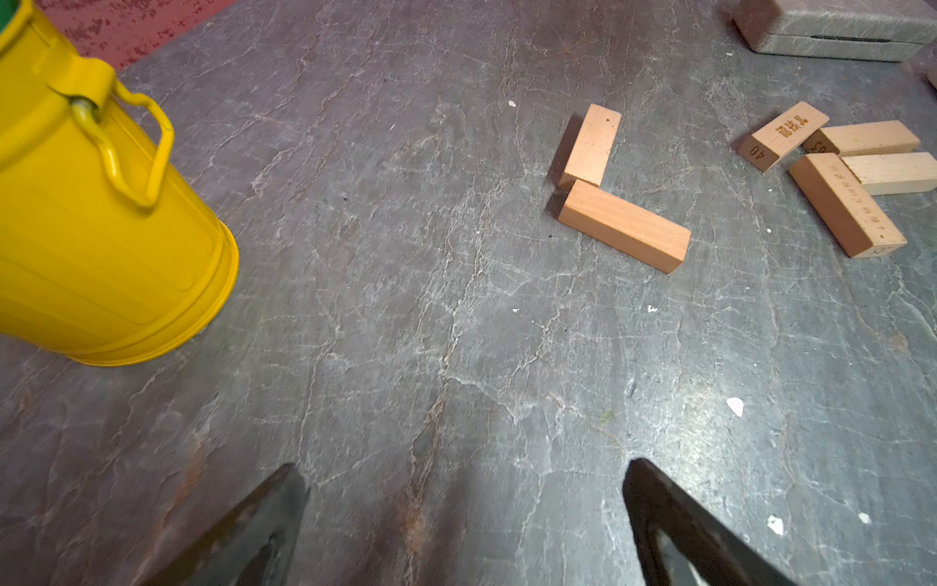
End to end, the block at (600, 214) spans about 3.0 in.
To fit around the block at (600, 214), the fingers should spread 1.1 in.
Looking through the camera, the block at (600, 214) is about 8.1 in away.
